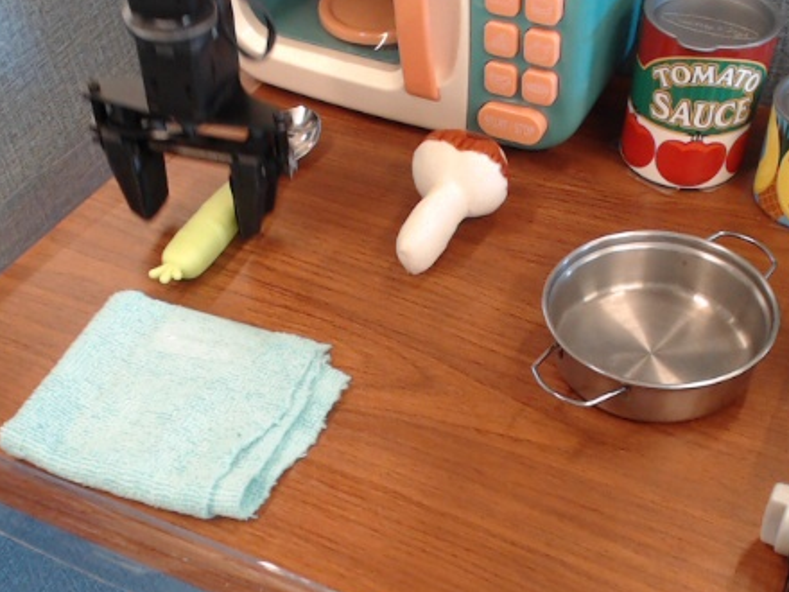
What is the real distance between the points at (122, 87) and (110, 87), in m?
0.006
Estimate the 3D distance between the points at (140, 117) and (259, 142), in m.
0.069
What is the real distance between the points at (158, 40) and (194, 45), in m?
0.016
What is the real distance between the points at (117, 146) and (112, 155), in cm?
0.7
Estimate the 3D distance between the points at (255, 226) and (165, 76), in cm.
8.4
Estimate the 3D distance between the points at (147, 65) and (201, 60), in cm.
2.5
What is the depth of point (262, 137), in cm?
51.5
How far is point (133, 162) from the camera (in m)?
0.530
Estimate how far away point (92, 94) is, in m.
0.519
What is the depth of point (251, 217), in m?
0.536
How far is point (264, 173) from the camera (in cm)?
52.1
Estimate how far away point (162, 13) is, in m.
0.471
